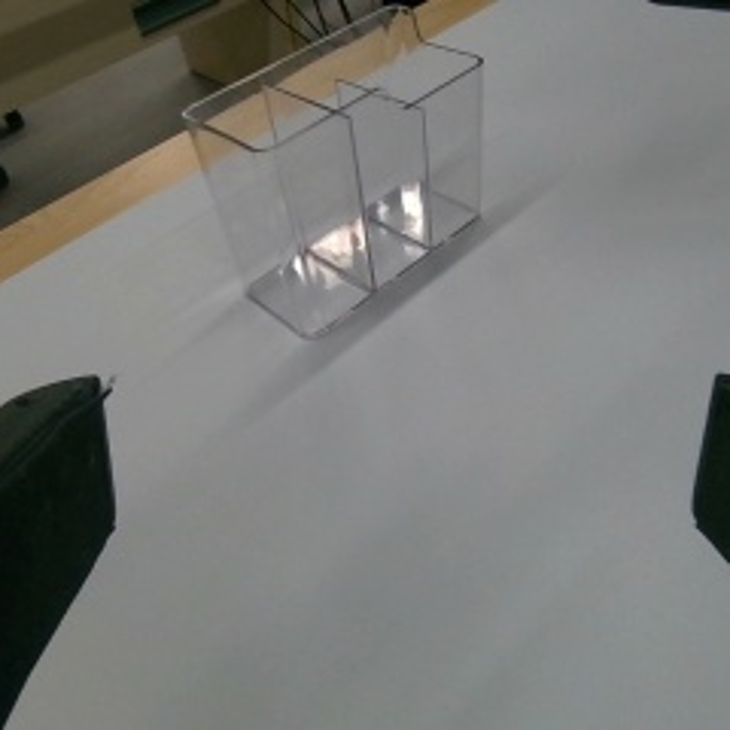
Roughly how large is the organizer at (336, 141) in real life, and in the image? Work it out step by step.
Actual span ≈ 13.4 cm
Edges: (225, 235), (480, 106)
Apparent span = sqrt((480 - 225)^2 + (235 - 106)^2) = 286 px
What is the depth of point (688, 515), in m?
0.227
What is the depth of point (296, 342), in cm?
31.6
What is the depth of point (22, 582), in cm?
7.0
